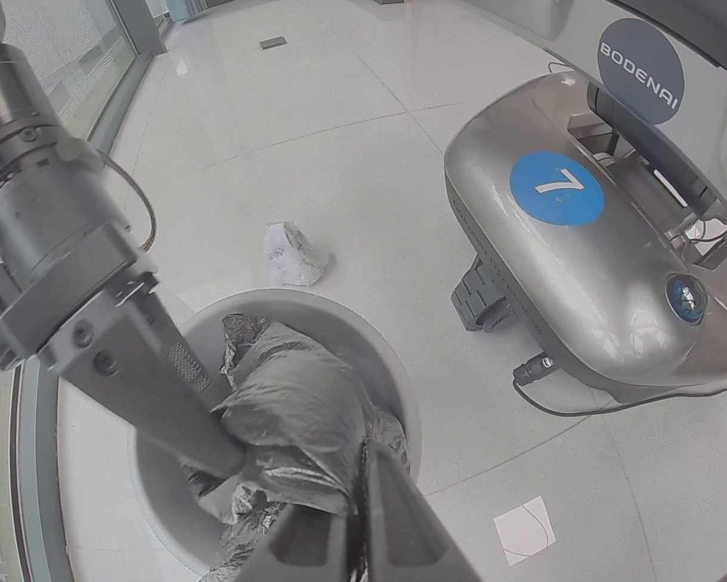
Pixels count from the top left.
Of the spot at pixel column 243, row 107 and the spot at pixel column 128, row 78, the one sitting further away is the spot at pixel column 128, row 78.
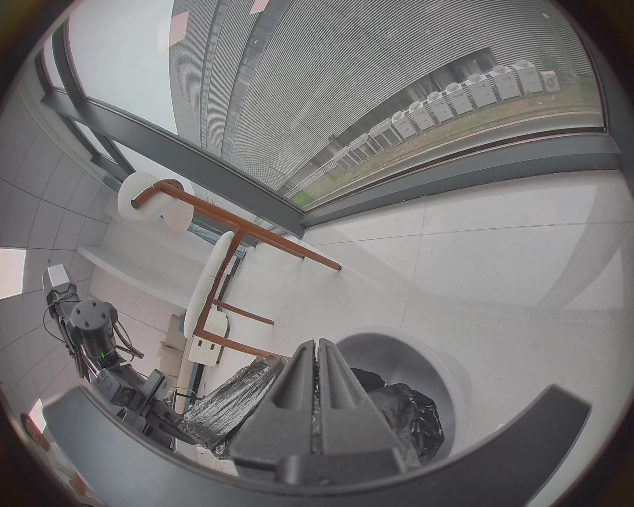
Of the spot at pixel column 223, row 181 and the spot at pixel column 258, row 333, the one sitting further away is the spot at pixel column 258, row 333.
